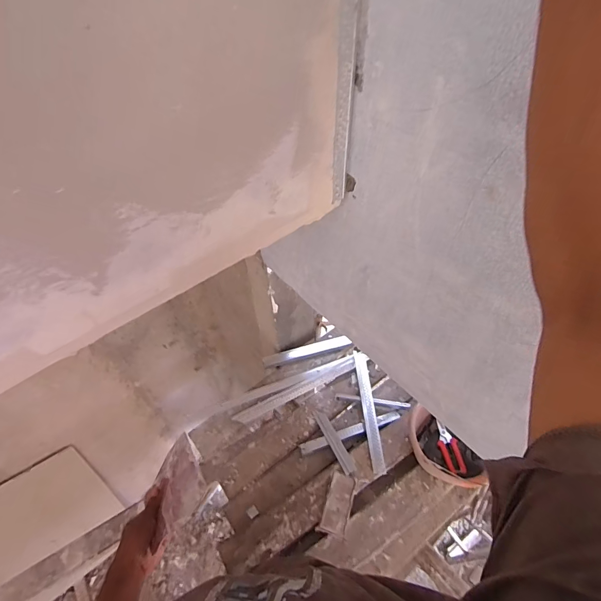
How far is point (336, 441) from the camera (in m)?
1.121
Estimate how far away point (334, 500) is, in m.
0.979
